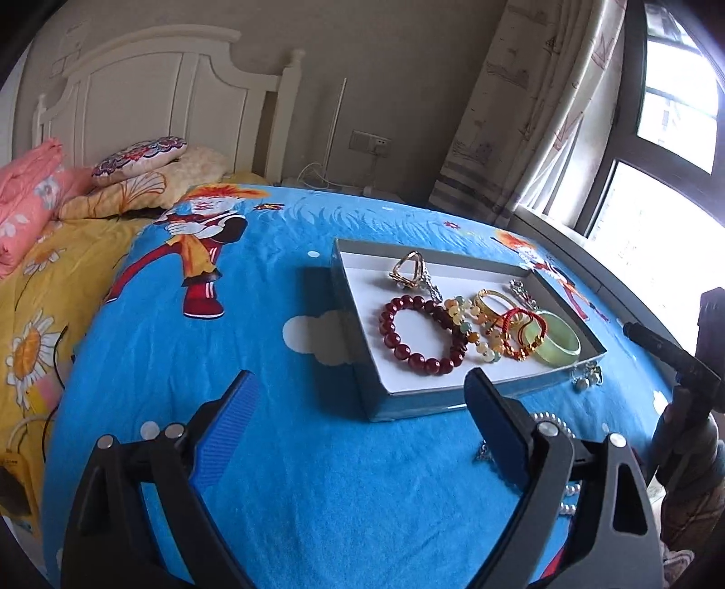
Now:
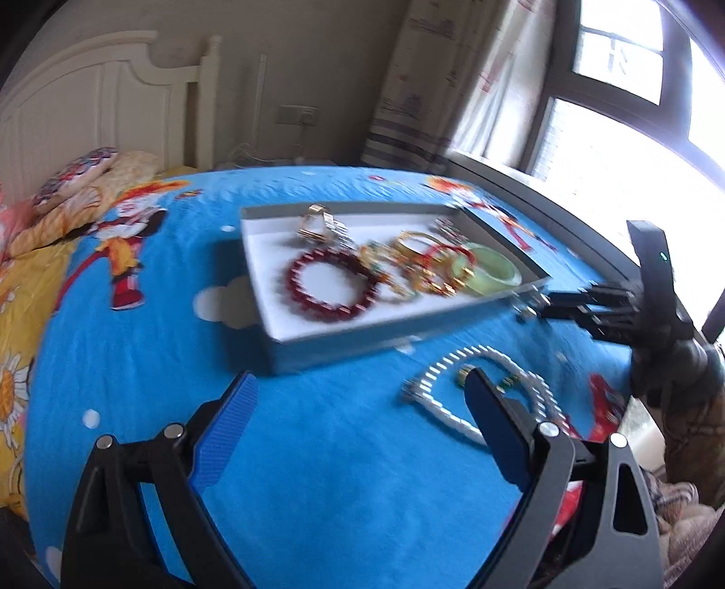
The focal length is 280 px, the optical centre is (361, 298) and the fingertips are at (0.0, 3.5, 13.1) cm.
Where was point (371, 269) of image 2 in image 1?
[461, 327]
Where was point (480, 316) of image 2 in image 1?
[546, 383]
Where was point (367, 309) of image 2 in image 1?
[456, 366]
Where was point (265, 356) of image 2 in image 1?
[361, 400]
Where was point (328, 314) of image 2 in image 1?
[420, 365]
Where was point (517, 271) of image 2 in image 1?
[579, 342]
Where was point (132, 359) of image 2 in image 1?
[207, 373]
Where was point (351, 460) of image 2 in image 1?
[430, 508]
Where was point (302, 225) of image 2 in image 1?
[394, 268]
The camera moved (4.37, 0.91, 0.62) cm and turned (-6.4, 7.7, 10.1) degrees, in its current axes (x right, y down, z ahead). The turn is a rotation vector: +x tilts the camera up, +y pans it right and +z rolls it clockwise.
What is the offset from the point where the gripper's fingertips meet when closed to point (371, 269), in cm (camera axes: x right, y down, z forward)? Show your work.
Match in image 1: (461, 327)
Lens distortion: too large to triangulate
Depth by eye: about 22.3 cm
Right of the camera = (x - centre x) * depth / focal length = (371 - 361) * 22.3 / 280 = 0.8 cm
Down from the camera = (y - centre y) * depth / focal length = (269 - 298) * 22.3 / 280 = -2.3 cm
Offset = (right, down, depth) - fingertips = (0.8, -2.3, 22.3) - (0.0, 3.5, 13.1) = (0.8, -5.8, 9.2) cm
Would closing now pinch that exact spot? no
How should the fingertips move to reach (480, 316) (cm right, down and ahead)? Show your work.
Match in image 1: (546, 383)
Lens distortion: too large to triangulate
Depth by eye: about 21.7 cm
Right of the camera: about 9.9 cm
Down from the camera: about 1.5 cm
Offset = (right, down, depth) - fingertips = (9.9, 1.5, 21.7) - (0.0, 3.5, 13.1) = (9.9, -2.0, 8.6) cm
Would closing now pinch that exact spot? no
